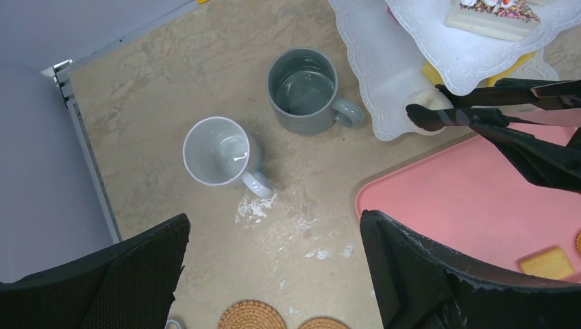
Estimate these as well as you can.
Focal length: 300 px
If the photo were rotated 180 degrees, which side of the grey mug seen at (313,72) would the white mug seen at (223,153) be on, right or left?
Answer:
right
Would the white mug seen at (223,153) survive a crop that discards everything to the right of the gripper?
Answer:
yes
